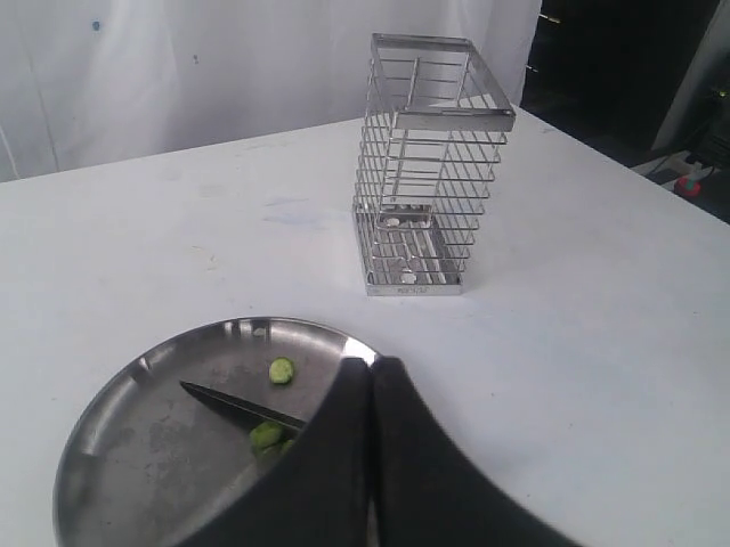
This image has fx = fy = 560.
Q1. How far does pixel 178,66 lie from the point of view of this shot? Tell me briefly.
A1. Roughly 771 mm.

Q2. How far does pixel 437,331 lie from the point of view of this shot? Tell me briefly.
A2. Roughly 534 mm.

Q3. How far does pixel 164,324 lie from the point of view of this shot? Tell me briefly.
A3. Roughly 505 mm.

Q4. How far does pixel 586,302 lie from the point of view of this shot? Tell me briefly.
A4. Roughly 596 mm.

